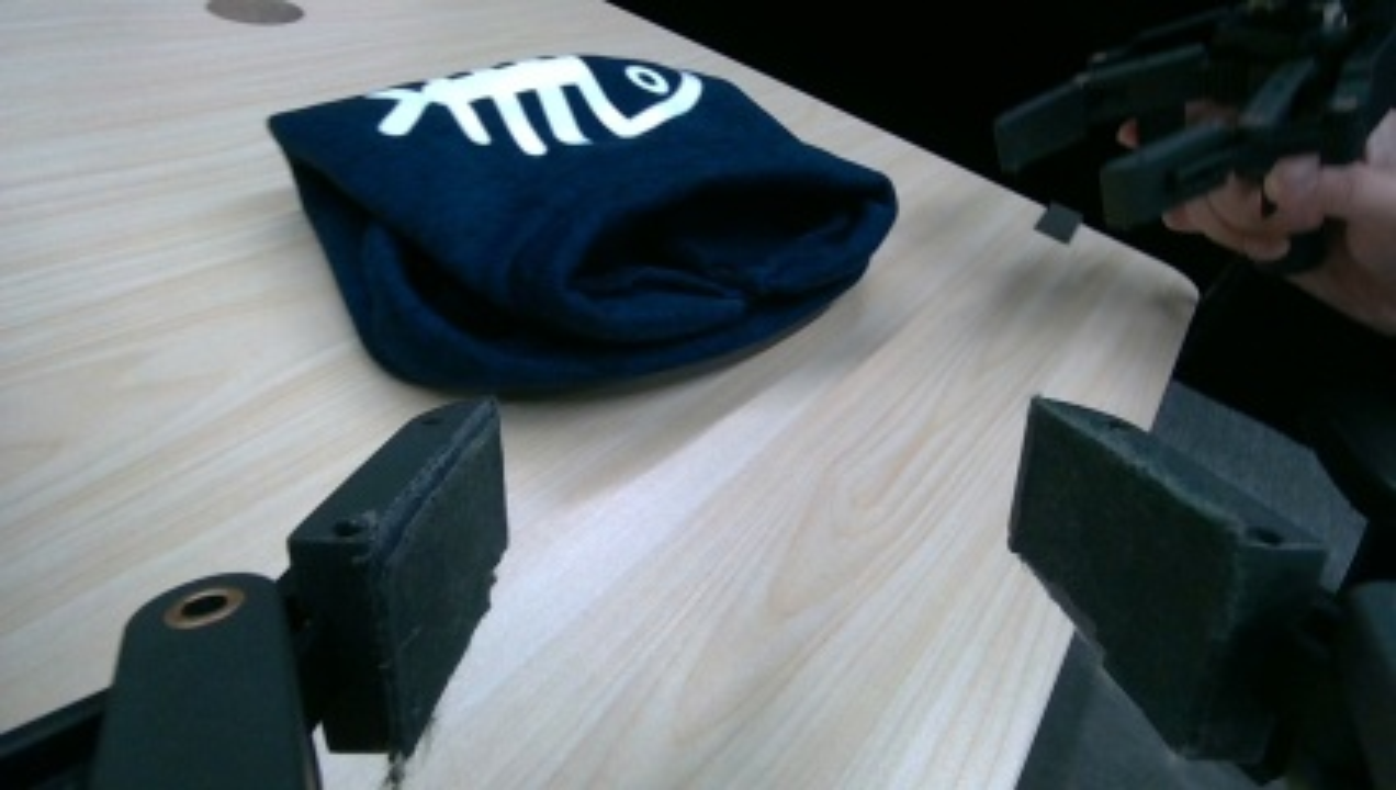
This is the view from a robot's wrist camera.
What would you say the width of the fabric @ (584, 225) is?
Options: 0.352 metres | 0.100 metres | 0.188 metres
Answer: 0.188 metres
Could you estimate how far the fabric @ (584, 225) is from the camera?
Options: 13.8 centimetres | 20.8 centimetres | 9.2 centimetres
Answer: 20.8 centimetres
